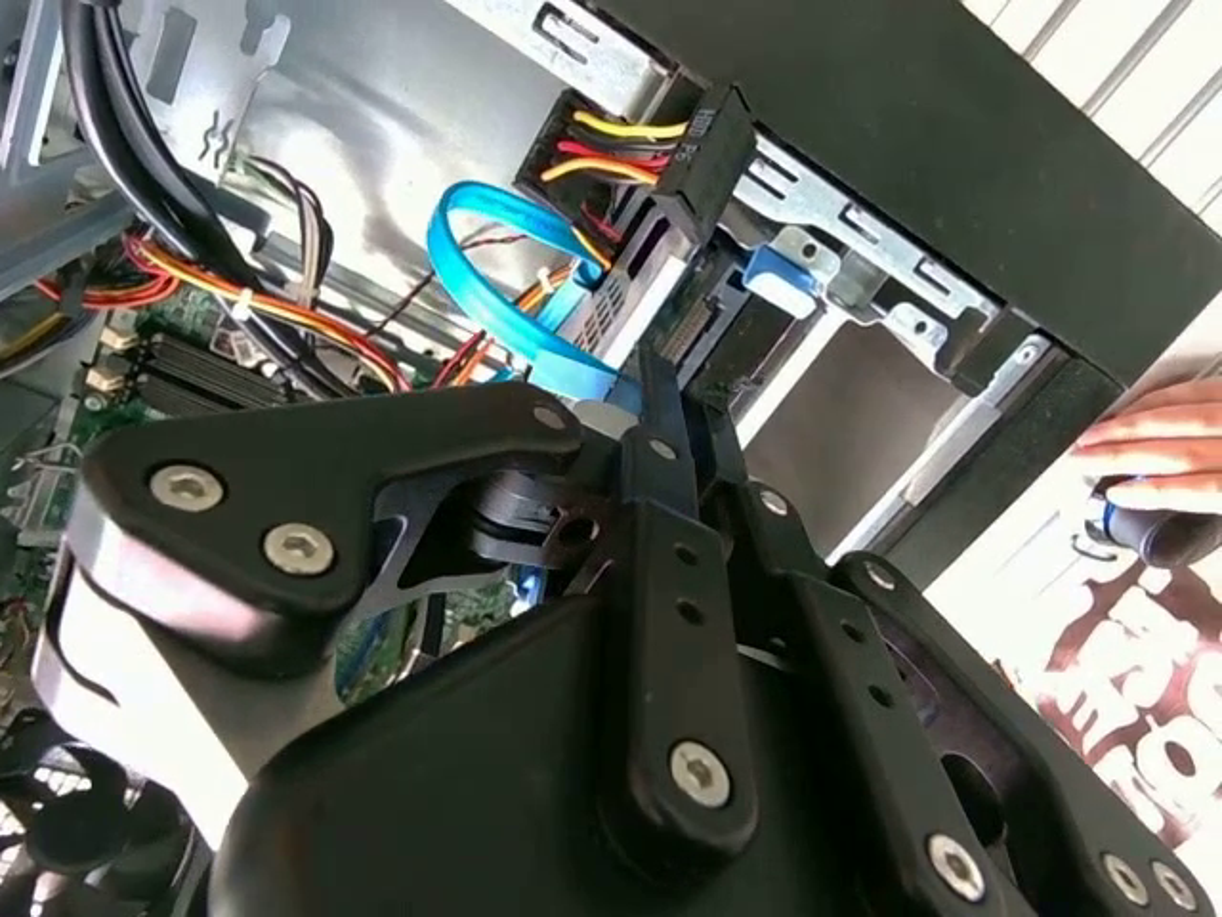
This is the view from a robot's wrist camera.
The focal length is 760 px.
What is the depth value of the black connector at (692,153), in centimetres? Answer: Roughly 12.8 centimetres from the viewpoint.
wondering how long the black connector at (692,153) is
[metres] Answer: That's around 0.026 metres.
